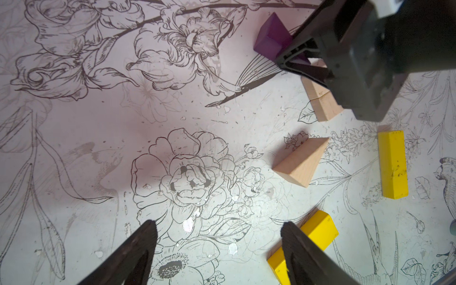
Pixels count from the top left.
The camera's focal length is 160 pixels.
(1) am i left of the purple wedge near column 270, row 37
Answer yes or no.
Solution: Yes.
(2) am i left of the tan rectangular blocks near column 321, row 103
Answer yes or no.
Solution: Yes.
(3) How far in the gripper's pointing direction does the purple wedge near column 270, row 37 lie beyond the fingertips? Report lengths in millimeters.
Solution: About 127mm.
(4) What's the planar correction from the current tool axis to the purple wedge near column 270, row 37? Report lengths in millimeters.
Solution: 50mm right, then 102mm up.
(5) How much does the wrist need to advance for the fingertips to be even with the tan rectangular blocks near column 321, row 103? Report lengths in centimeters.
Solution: About 13.0cm.
